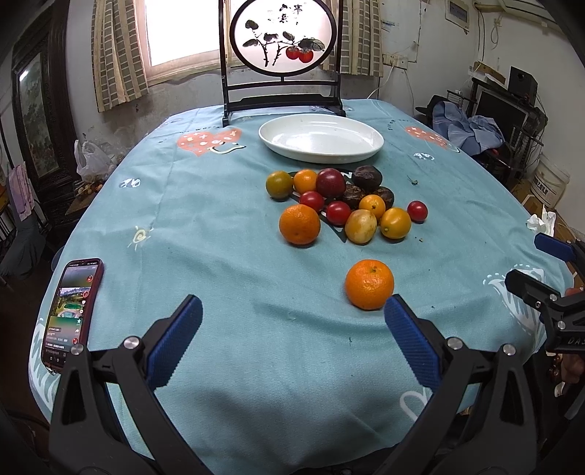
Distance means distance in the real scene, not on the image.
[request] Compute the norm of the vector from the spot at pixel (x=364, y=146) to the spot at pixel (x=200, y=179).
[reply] 33.1 cm
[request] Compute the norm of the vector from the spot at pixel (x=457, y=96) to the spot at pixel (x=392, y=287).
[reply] 167.5 cm
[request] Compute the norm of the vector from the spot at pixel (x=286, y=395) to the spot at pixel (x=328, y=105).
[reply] 73.4 cm
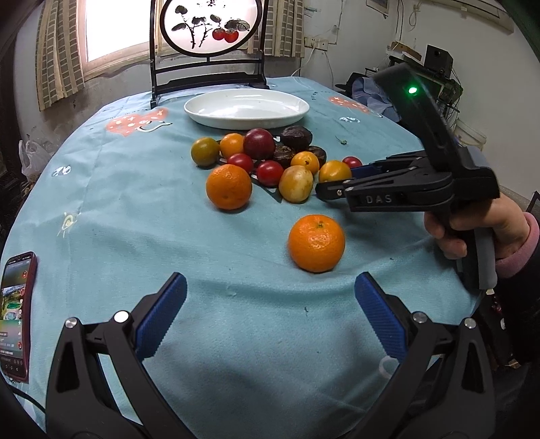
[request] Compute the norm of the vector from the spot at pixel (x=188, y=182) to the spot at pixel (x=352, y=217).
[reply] 18.9 cm
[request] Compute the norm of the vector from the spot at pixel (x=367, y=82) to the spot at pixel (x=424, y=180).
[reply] 134.4 cm
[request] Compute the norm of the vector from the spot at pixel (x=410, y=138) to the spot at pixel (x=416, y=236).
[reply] 37.3 cm
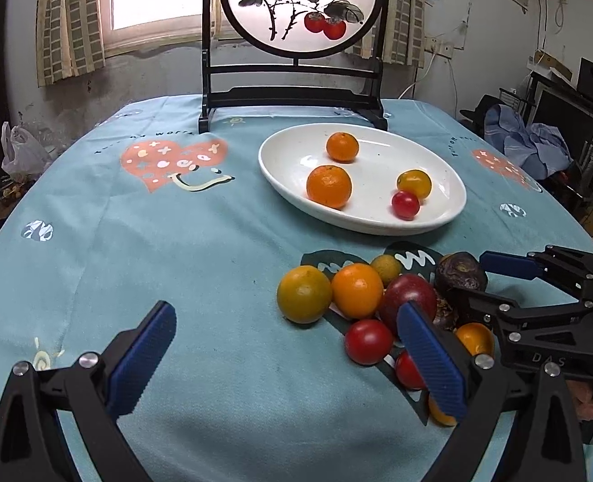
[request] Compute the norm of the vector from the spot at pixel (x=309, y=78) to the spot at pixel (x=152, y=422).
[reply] 119.3 cm
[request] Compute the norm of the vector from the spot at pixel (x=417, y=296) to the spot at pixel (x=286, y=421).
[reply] 10.8 cm
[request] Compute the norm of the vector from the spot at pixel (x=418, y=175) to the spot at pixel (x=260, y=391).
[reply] 26.2 cm
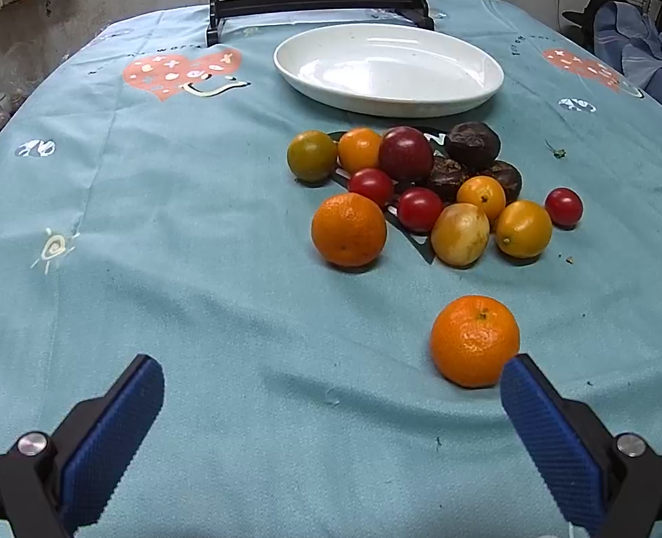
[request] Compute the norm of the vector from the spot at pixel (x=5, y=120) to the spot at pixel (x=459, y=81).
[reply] 124.3 cm
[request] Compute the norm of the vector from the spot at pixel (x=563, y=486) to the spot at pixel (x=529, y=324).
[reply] 16.3 cm
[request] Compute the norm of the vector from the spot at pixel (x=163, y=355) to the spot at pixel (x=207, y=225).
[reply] 10.3 cm
